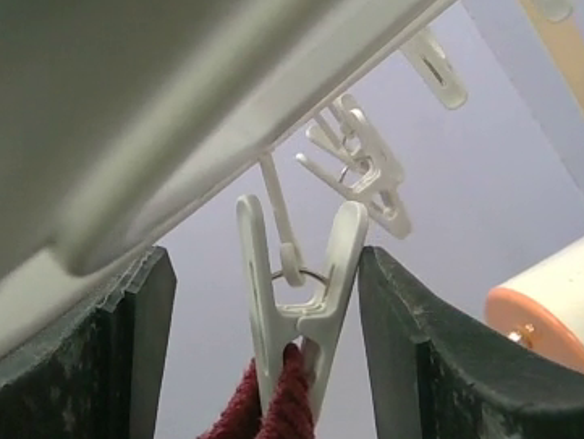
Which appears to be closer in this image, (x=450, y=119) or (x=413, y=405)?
(x=413, y=405)

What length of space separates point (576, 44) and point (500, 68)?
400 mm

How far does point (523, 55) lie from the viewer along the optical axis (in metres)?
0.795

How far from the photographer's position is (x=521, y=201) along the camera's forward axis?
84.8cm

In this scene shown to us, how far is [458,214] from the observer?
839 mm

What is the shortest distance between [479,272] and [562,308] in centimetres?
31.3

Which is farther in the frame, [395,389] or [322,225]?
[322,225]

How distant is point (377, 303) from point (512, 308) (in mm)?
517

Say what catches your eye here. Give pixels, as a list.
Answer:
- white clip [298,272]

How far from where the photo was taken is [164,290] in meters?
0.137

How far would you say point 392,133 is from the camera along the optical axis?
0.831 metres

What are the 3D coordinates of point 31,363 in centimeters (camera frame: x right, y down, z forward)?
(-3.3, 1.8, 8.1)

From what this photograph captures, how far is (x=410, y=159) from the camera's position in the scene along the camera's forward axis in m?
0.833

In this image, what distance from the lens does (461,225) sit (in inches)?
33.05

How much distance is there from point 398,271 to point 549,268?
20.70 inches

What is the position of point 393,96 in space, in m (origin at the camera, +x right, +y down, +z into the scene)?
(0.134, -0.163, 0.831)

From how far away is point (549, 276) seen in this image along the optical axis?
578mm
